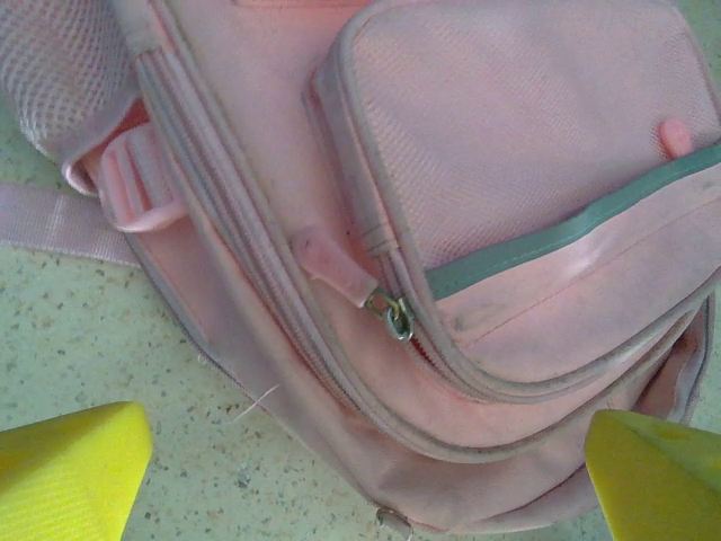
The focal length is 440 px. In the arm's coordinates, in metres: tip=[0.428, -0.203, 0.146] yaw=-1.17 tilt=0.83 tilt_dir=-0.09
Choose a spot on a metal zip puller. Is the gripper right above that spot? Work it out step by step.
Metal zip puller: at (394, 319)
Spot straight below the gripper: (281, 409)
Error right in the picture ≈ 0.021 m
Error up in the picture ≈ 0.028 m
Picture right, in the arm's axes = (cos(yaw), sin(yaw)) = (cos(-1.17), sin(-1.17)) = (0.390, -0.921)
Picture up, in the arm's axes = (-sin(yaw), cos(yaw)) = (0.921, 0.390)
Move = error right × picture right + error up × picture up = 0.021 × (0.390, -0.921) + 0.028 × (0.921, 0.390) = (0.034, -0.008) m
Goal = tip + move = (0.428, -0.203) + (0.034, -0.008) = (0.462, -0.211) m
Distance to move = √(0.034² + (-0.008)²) = 0.035 m
Lined up (within 0.02 m)? 0.035 ≥ 0.02, so no
